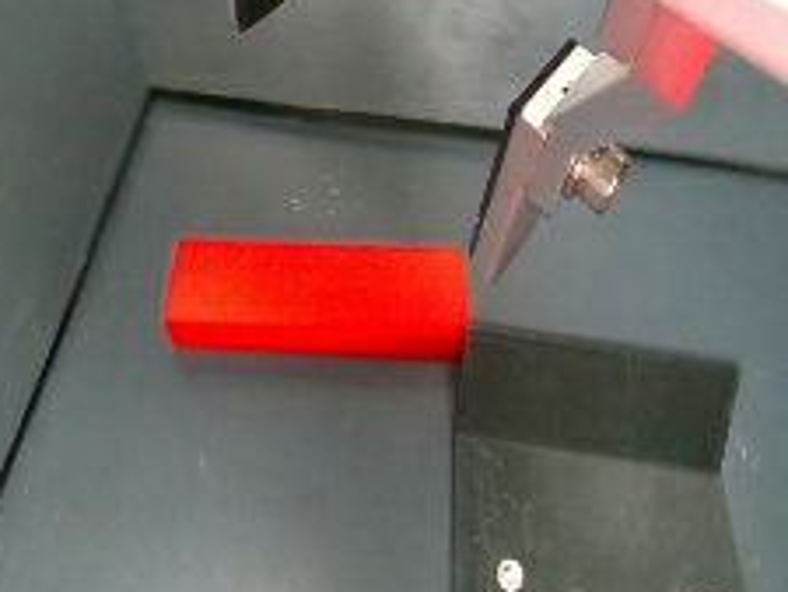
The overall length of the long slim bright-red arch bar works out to fifteen centimetres.
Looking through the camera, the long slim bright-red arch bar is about twenty-seven centimetres away.
